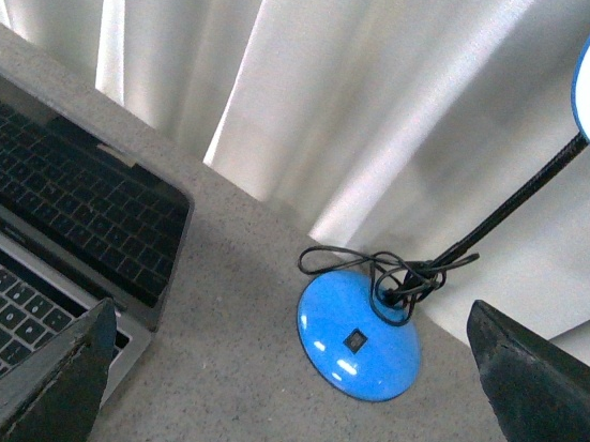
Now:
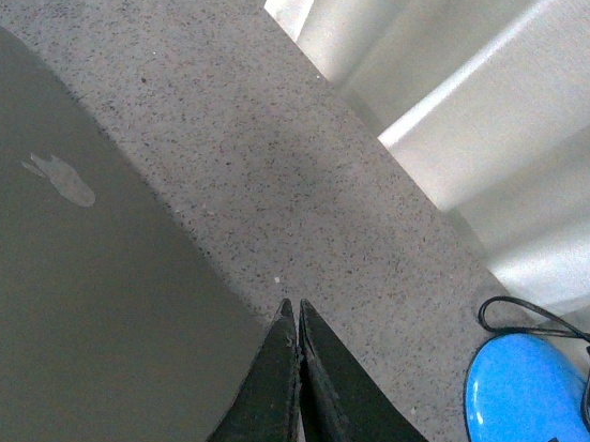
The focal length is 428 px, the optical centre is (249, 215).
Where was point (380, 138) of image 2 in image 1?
[204, 161]
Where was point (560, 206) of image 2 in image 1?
[332, 174]
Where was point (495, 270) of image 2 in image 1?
[311, 233]
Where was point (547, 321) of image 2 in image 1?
[350, 257]
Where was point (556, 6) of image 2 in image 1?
[254, 49]
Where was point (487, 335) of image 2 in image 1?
[310, 278]
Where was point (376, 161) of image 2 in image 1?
[201, 177]
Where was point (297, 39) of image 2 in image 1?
[123, 102]
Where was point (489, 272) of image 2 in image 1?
[307, 236]
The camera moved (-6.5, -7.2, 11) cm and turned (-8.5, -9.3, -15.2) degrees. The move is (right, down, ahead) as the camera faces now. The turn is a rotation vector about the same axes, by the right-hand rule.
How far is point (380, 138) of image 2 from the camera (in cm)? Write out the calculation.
Match in image 1: (204, 161)
Lens distortion: small
With the camera's turn undone = (204, 161) rotated by (8.5, 9.3, 15.2) degrees = (297, 94)
Shift in x = 297 - 380 = -83 px
Pixels from centre = 297 - 249 = 48 px
Depth = (focal length * move right - pixels from centre * move ahead) / shift = (428 * (-6.5) - 48 * 11) / (-83) = (-2782 - 528) / (-83) = -3310 / (-83) = 39.9 cm
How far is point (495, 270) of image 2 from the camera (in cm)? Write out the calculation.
Match in image 1: (311, 233)
Lens distortion: small
With the camera's turn undone = (311, 233) rotated by (8.5, 9.3, 15.2) degrees = (385, 195)
Shift in x = 385 - 495 = -110 px
Pixels from centre = 385 - 249 = 136 px
Depth = (focal length * move right - pixels from centre * move ahead) / shift = (428 * (-6.5) - 136 * 11) / (-110) = (-2782 - 1496) / (-110) = -4278 / (-110) = 38.9 cm
